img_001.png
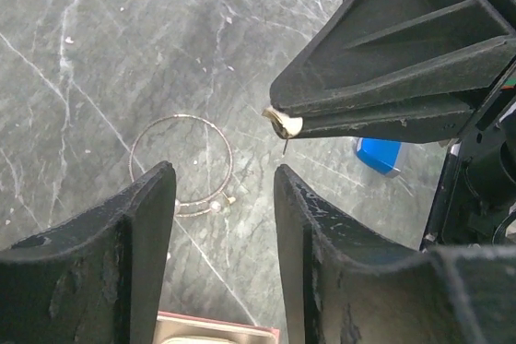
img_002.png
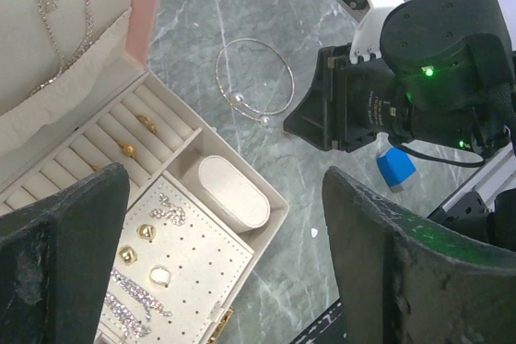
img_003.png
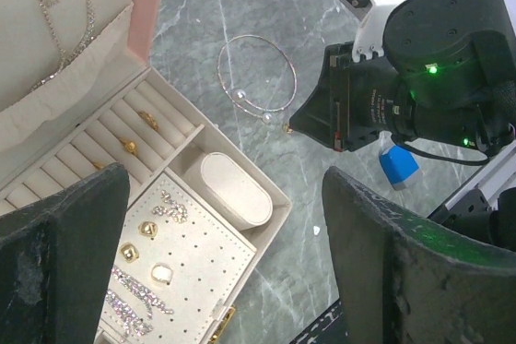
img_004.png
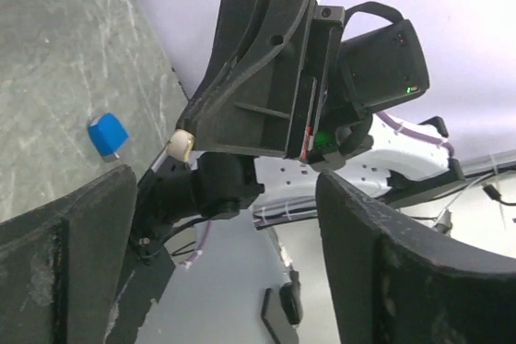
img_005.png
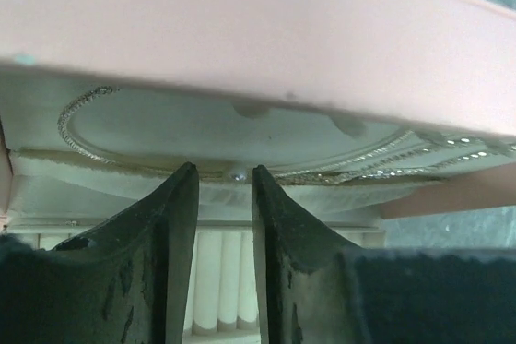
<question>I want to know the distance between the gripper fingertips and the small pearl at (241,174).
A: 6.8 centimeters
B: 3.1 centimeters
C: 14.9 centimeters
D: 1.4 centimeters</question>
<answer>B</answer>
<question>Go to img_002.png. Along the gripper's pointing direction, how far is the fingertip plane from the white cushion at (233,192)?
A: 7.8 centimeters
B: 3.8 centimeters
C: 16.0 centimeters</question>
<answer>A</answer>
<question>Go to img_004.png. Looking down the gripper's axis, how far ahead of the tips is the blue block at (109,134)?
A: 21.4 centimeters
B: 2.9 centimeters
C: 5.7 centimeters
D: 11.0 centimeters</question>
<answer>A</answer>
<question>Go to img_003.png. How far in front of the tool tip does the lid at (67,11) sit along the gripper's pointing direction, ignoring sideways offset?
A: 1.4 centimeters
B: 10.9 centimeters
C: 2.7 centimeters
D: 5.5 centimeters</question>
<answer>B</answer>
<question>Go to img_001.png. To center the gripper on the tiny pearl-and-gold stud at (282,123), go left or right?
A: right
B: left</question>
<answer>A</answer>
